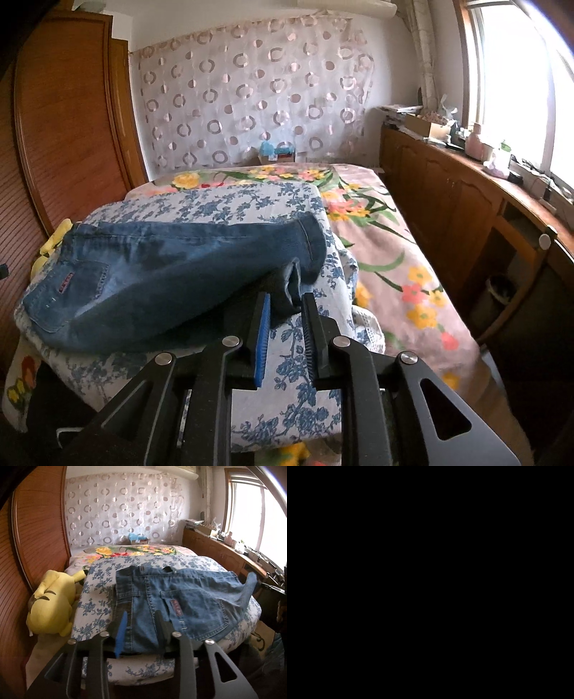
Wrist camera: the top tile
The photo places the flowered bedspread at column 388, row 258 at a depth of 0.70 m.
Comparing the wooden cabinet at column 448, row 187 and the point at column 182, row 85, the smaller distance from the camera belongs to the wooden cabinet at column 448, row 187.
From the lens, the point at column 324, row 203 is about 1.02 m away.
